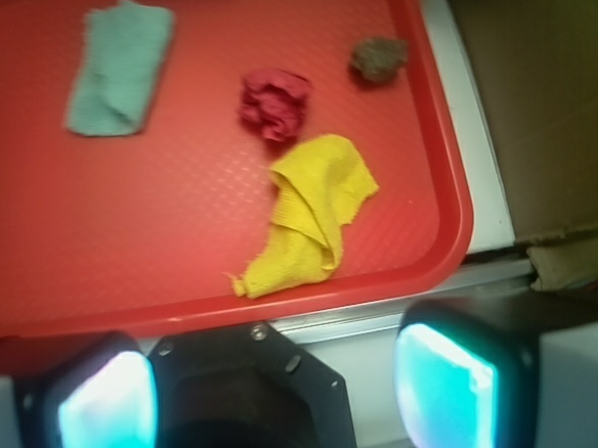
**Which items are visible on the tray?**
The tray holds a yellow cloth, a folded teal cloth, a crumpled red item and a small brown lump.

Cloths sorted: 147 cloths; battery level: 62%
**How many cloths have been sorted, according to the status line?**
147 cloths

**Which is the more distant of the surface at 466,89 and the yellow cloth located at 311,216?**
the surface at 466,89

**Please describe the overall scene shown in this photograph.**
A red tray with a raised rim holds several small pieces of fabric or similar crumpled material, spread apart from one another. Dark gripper parts with glowing pale blue-green areas are visible along the lower edge of the view. A pale surface and brown material resembling cardboard lie beyond the tray on the right.

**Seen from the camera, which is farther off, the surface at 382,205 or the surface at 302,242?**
the surface at 382,205

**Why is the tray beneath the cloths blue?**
The tray is not blue; it is red.

